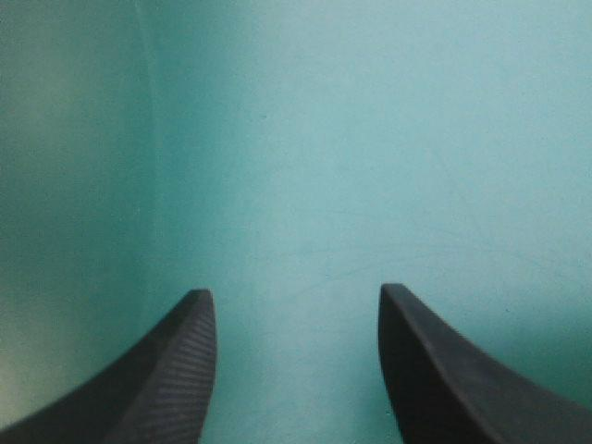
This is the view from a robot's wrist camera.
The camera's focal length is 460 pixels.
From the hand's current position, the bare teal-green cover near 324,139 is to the right.
